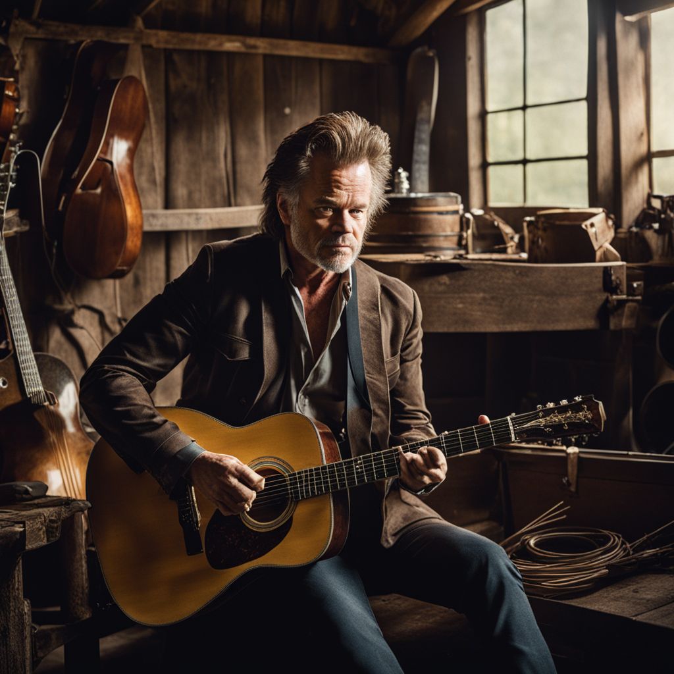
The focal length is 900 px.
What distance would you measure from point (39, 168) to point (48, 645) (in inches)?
103

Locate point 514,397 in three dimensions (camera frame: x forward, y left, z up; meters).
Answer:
(4.61, -0.90, -0.31)

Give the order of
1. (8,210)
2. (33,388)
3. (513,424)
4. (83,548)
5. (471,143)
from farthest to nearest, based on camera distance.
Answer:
(471,143)
(8,210)
(33,388)
(83,548)
(513,424)

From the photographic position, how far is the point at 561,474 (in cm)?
337

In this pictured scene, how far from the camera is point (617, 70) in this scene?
4.15 m

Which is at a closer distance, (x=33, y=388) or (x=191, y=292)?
(x=191, y=292)

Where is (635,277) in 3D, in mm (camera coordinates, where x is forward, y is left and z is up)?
(3779, -1250, 249)

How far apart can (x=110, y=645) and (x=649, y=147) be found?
3227 millimetres

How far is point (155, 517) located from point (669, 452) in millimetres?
2051

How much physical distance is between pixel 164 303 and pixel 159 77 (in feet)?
9.02

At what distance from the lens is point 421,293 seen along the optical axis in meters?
3.67

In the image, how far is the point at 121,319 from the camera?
497 centimetres

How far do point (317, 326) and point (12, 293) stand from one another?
1.42 metres

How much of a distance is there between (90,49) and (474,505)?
2915 mm

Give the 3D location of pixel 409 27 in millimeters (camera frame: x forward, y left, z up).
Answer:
(5328, -429, 1828)

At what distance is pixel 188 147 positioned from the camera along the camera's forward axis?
5.12 meters

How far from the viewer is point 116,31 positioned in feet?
15.7

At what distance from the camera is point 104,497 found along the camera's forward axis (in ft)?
8.51

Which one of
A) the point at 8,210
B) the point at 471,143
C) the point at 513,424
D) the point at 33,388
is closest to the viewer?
the point at 513,424

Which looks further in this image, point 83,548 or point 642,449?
point 642,449

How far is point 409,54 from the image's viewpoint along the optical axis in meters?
5.58

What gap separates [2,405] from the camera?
3.37 m

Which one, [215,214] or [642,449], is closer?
[642,449]
